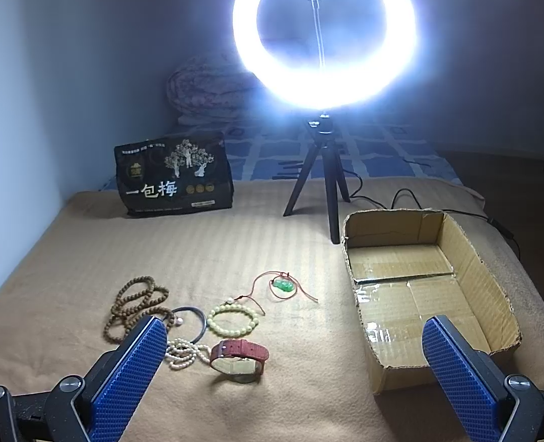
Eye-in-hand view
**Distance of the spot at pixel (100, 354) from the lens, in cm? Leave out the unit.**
33.9

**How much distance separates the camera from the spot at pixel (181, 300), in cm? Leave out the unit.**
42.0

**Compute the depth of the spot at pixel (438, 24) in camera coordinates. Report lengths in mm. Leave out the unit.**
1276

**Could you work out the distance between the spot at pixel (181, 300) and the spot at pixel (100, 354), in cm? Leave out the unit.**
14.3

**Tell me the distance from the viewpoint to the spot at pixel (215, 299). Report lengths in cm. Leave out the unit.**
41.6

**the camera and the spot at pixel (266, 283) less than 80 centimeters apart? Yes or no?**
yes

